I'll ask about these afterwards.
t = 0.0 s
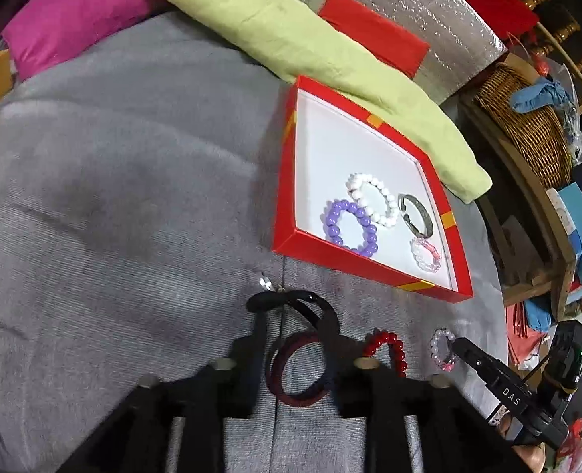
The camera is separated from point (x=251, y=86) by 10 inches.
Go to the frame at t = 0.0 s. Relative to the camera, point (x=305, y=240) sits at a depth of 6 inches.
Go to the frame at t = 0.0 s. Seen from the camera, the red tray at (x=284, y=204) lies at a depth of 7 inches.
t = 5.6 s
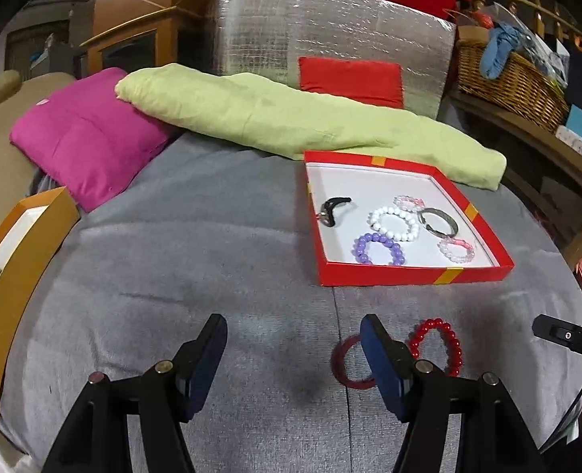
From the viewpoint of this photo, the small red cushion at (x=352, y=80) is 31 inches away.
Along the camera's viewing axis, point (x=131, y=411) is 2 inches out.
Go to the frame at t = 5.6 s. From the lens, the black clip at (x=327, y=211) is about 12 inches away.
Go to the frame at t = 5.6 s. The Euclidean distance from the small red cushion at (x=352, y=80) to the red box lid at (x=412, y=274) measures 34 inches.
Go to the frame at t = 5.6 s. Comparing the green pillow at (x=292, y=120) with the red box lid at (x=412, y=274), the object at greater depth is the green pillow.
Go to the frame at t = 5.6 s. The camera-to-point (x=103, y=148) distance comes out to 12 inches.
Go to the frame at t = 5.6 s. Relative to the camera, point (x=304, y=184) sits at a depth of 15 inches.
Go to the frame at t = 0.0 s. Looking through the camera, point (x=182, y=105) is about 8 inches away.
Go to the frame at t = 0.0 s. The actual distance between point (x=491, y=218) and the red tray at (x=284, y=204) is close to 38 inches.
